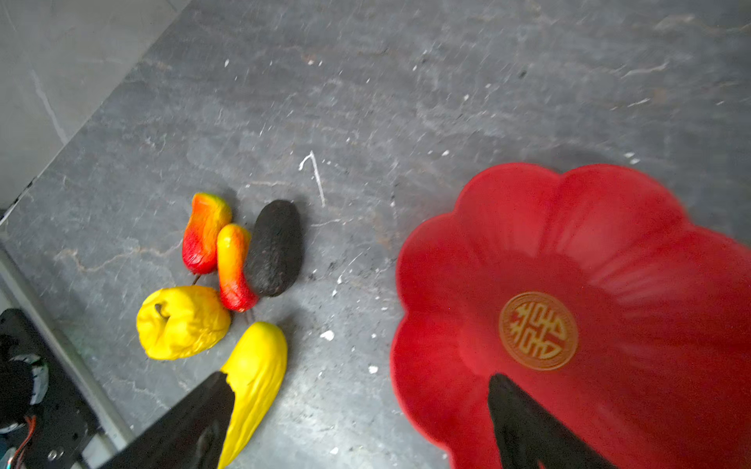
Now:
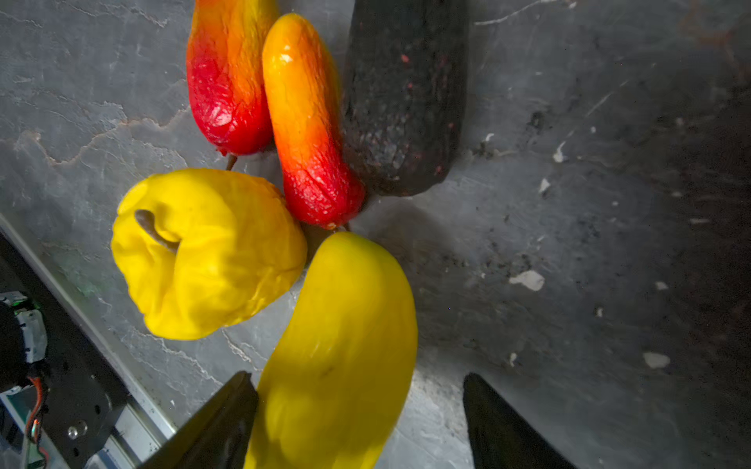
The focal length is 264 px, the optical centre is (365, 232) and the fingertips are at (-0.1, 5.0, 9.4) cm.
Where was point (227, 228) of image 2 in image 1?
[191, 310]
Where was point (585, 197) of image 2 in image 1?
[348, 298]
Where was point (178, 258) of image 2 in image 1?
[168, 323]
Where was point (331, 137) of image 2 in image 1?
[242, 272]
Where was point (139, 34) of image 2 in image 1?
[157, 205]
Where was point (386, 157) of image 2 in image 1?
[260, 283]
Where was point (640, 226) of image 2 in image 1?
[366, 310]
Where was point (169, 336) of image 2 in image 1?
[158, 357]
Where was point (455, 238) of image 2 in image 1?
[299, 316]
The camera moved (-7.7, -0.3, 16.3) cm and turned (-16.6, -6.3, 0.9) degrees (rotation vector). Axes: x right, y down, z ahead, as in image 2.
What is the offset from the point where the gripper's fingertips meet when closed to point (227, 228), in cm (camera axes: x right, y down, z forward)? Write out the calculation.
In image 1: (191, 310)
Lens distortion: small
Without the rotation = (191, 310) rotated by (16.6, 6.3, -0.9) degrees = (236, 231)
Disparity in x = 236 − 227 = 9 px, too small to triangulate
Depth ≈ 9.2 cm
Right of the camera = (x − centre x) × depth / focal length = (227 − 365) × 9.2 / 264 = -4.8 cm
Down from the camera = (y − centre y) × depth / focal length = (228 − 232) × 9.2 / 264 = -0.1 cm
From the fingertips = (right, down, depth) − fingertips = (-4.8, -0.1, 9.2) − (-0.1, 5.0, 9.4) = (-4.7, -5.1, -0.2) cm
Would the fingertips close on that exact spot? no
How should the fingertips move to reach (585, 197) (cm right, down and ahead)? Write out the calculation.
In image 1: (348, 298)
Lens distortion: small
Without the rotation = (348, 298) rotated by (16.6, 6.3, -0.9) degrees = (378, 220)
Disparity in x = 378 − 585 = -207 px
Pixels from centre = 378 − 365 = 13 px
Depth = (focal length × move right − pixels from centre × move ahead) / disparity = (264 × (-7.7) − 13 × 16.3) / (-207) = (-2032.8 − 211.9) / (-207) = -2244.7 / (-207) = 10.8 cm
Right of the camera ≈ 9.1 cm
Down from the camera ≈ -1.3 cm
From the fingertips = (right, down, depth) − fingertips = (9.1, -1.3, 10.8) − (-0.1, 5.0, 9.4) = (9.2, -6.3, 1.4) cm
Would the fingertips close on that exact spot? no
